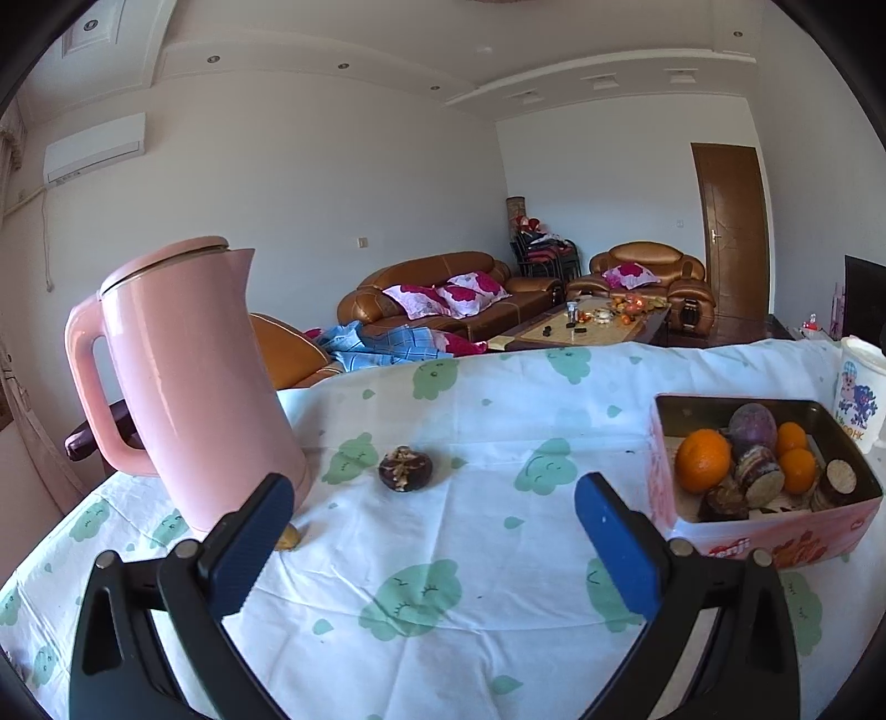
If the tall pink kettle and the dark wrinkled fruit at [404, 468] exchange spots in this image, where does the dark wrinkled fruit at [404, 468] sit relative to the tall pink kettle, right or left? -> Left
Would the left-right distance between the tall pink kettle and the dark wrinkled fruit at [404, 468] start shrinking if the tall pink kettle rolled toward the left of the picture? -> No
